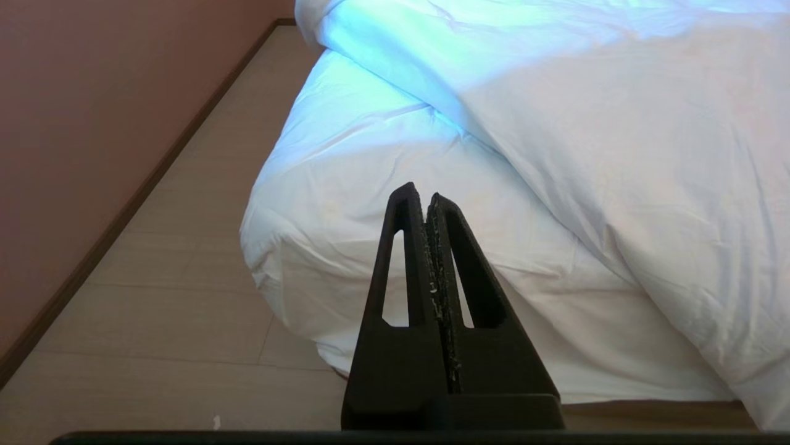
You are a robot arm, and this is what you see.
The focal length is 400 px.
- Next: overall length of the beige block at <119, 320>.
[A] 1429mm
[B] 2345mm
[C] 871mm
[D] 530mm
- D
